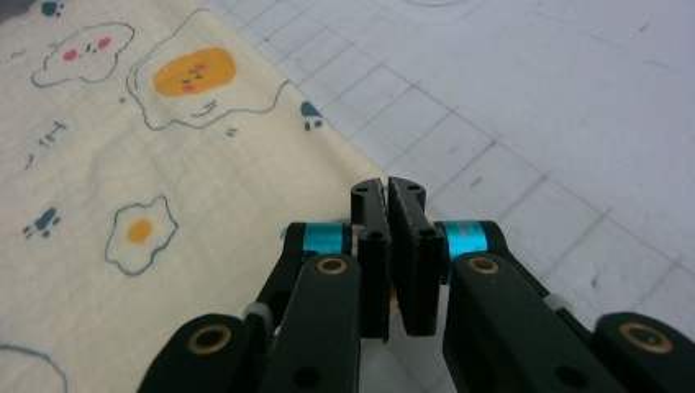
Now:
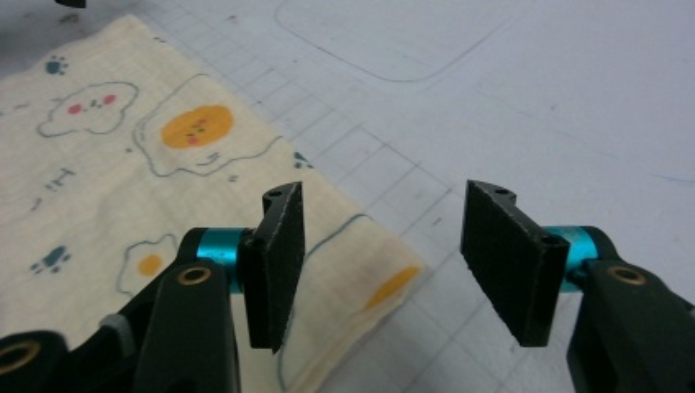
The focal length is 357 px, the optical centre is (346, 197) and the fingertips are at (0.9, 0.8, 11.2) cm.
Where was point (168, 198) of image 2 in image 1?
[160, 155]
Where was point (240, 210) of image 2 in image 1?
[238, 169]
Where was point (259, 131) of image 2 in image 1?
[264, 77]
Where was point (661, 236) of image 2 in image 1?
out of view
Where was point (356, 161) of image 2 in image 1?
[377, 107]
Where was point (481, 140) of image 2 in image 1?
[538, 76]
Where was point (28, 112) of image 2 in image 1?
[24, 60]
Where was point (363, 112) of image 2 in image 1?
[387, 45]
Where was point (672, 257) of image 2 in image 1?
out of view
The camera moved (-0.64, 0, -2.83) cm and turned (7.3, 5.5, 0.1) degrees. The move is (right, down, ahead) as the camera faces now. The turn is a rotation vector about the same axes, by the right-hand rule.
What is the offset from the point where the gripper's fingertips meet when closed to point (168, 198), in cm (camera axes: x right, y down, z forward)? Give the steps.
In image 1: (160, 155)
Lens distortion: small
With the camera's turn undone = (160, 155) rotated by (-7.3, -5.5, -0.1) degrees = (115, 200)
Parallax in x = 115 − 168 = -53 px
Pixels from centre = 115 − 346 = -231 px
Depth = (focal length × move right − pixels from centre × move ahead) / parallax = (357 × (-0.64) − (-231) × (-2.83)) / (-53) = (-228.48 − 653.73) / (-53) = -882.21 / (-53) = 16.6 cm
Right of the camera = (x − centre x) × depth / focal length = (168 − 346) × 16.6 / 357 = -8.3 cm
Down from the camera = (y − centre y) × depth / focal length = (198 − 197) × 16.6 / 357 = 0.0 cm
From the fingertips = (right, down, depth) − fingertips = (-8.3, 0.0, 16.6) − (0.9, 0.8, 11.2) = (-9.2, -0.8, 5.4) cm
Would the fingertips close on that exact spot? no
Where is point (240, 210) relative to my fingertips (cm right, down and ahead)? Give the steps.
In image 1: (238, 169)
Lens distortion: small
With the camera's turn undone = (238, 169) rotated by (-7.3, -5.5, -0.1) degrees = (200, 215)
Parallax in x = 200 − 240 = -40 px
Pixels from centre = 200 − 346 = -146 px
Depth = (focal length × move right − pixels from centre × move ahead) / parallax = (357 × (-0.64) − (-146) × (-2.83)) / (-40) = (-228.48 − 413.18) / (-40) = -641.66 / (-40) = 16.0 cm
Right of the camera = (x − centre x) × depth / focal length = (240 − 346) × 16.0 / 357 = -4.8 cm
Down from the camera = (y − centre y) × depth / focal length = (210 − 197) × 16.0 / 357 = 0.6 cm
From the fingertips = (right, down, depth) − fingertips = (-4.8, 0.6, 16.0) − (0.9, 0.8, 11.2) = (-5.7, -0.2, 4.8) cm
Would the fingertips close on that exact spot? no
